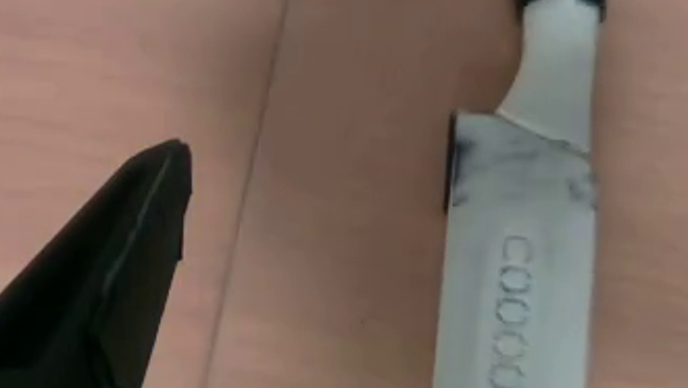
Operator: Is the spot at pixel <44, 26> further back in the scene than the spot at pixel <457, 322>?
Robot: yes
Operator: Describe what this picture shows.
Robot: A pale, knife-like object with raised markings lies on a pinkish-brown wood-look surface, with a dark gripper finger at the left.
Operator: What depth would a depth sensor at the camera report for the knife at <518, 326>?
Robot: 18.9 cm or so.
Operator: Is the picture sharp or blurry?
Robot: Somewhat blurry
Operator: Quick one: depth of the spot at pixel <355, 259>?
Robot: About 21.2 cm from the camera.
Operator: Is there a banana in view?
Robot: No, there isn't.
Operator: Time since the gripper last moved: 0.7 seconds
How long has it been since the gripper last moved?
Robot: 0.7 seconds
